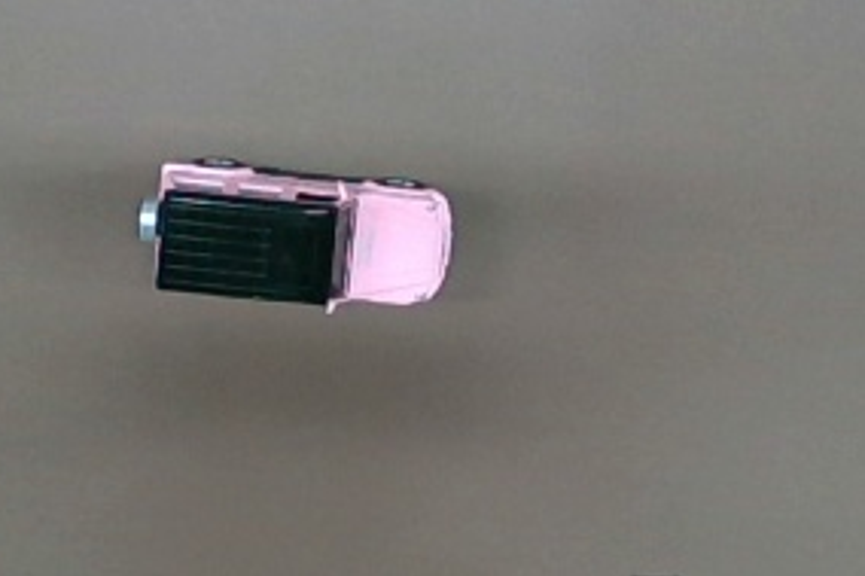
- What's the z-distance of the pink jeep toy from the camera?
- Maybe 481 millimetres.
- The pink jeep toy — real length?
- It's 131 millimetres long.
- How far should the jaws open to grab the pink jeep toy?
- I'd say 53 millimetres.
